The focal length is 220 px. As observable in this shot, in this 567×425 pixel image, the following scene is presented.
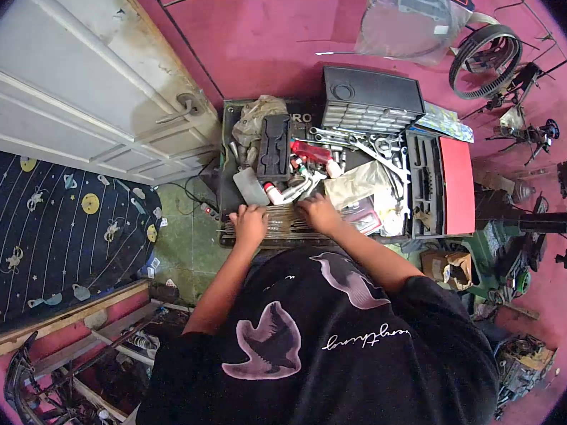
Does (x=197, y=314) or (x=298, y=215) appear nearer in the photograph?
(x=197, y=314)

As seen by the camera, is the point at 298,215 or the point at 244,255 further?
the point at 298,215

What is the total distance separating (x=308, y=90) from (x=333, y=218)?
44.4cm

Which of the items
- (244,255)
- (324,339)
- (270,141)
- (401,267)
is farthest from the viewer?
(270,141)

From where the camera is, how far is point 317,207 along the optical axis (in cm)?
56.7

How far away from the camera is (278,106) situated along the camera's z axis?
656 mm

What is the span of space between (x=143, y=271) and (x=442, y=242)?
2.401 m

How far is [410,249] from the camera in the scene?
139.1 centimetres

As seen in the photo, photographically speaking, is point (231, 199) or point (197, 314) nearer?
point (197, 314)

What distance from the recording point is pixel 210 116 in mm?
700

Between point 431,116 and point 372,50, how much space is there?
442 millimetres

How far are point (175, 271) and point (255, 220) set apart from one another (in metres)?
1.251

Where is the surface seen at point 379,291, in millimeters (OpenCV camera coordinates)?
(179, 147, 364)

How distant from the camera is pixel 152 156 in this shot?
96.7 centimetres

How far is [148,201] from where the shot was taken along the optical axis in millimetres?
1325

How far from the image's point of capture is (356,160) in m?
0.688

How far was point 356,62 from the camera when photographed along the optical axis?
0.511 metres

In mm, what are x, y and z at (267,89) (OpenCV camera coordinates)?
(-53, -419, 663)

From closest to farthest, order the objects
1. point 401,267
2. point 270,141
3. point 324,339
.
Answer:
point 324,339 < point 401,267 < point 270,141

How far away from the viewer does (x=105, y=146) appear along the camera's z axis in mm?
664

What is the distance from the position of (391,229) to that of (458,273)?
1.030 metres

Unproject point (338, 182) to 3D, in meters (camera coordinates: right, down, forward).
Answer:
(0.173, -0.093, 0.669)

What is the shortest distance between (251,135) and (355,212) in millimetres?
423
